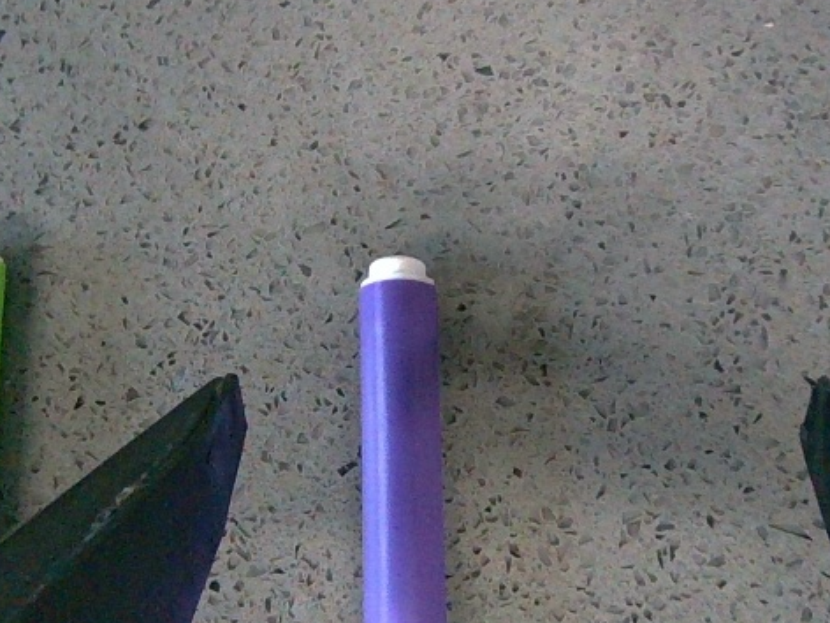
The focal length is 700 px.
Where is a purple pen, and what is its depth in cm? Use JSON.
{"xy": [401, 410], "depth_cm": 13.4}
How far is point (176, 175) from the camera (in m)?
0.16
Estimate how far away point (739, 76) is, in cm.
16.3
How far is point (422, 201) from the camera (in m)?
0.16
